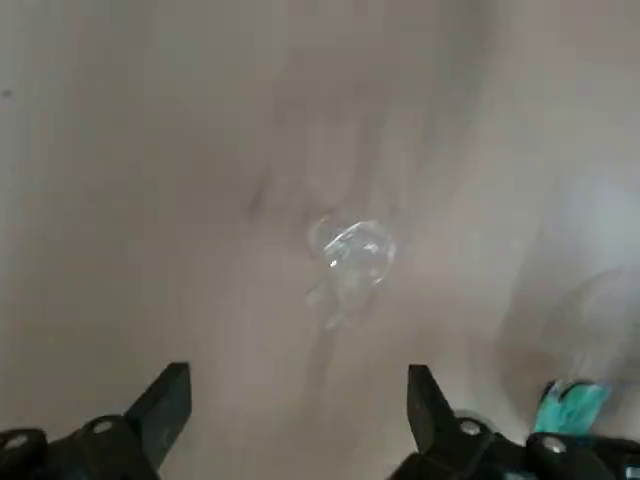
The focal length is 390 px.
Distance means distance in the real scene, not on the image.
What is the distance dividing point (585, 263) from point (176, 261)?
1.440 ft

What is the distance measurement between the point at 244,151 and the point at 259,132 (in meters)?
0.018

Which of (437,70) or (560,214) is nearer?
(437,70)

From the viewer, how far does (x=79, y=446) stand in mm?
91

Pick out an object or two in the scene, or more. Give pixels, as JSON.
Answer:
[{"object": "clear glassware", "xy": [355, 255]}]

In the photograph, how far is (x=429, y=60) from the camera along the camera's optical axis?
0.319 meters

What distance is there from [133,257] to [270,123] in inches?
5.54

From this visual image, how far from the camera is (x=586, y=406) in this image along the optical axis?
48.5 cm

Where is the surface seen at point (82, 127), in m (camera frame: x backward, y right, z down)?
(-0.251, -0.156, -0.077)

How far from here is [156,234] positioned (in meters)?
0.282

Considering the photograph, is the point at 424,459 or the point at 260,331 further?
the point at 260,331

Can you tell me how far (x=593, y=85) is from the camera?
383mm

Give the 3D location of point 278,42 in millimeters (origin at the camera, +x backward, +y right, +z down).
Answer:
(-278, -31, -146)

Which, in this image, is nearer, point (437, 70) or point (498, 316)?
point (437, 70)

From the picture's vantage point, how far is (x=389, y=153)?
0.327 m

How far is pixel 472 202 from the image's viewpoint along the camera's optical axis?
1.208 ft

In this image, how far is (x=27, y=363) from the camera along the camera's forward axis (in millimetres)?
275

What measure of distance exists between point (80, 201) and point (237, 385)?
191 millimetres
